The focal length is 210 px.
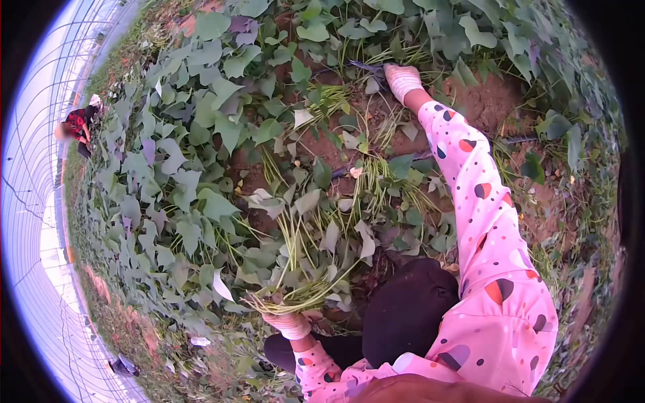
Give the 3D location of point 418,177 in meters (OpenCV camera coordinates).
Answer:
(0.259, -0.058, 0.491)

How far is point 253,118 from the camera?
2.237 ft

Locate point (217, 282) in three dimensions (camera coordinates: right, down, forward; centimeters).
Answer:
(-27.2, 22.5, 48.0)

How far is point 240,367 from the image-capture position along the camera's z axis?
1.489ft

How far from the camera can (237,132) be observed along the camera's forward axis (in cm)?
37.5

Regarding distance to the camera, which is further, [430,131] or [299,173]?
[299,173]

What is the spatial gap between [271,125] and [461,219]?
1.470 feet

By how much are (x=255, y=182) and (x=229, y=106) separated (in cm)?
39.6

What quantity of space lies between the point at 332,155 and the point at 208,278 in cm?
52.0

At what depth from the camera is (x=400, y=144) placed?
0.553 m

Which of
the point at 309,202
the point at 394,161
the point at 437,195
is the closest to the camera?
the point at 394,161

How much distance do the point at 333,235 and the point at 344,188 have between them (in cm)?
16.9

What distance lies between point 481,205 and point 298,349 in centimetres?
41.7

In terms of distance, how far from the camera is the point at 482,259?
0.167 meters

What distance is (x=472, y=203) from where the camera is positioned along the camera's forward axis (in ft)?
0.747

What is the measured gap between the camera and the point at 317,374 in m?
0.324

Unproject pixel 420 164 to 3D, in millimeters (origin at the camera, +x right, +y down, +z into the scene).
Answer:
(287, -98, 527)

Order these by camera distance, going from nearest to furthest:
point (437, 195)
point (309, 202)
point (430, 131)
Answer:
point (430, 131) < point (309, 202) < point (437, 195)

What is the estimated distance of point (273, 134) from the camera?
19.08 inches

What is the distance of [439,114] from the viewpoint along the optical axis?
32.6cm

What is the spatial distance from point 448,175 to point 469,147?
0.082 metres

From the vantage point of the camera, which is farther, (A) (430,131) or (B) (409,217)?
(B) (409,217)
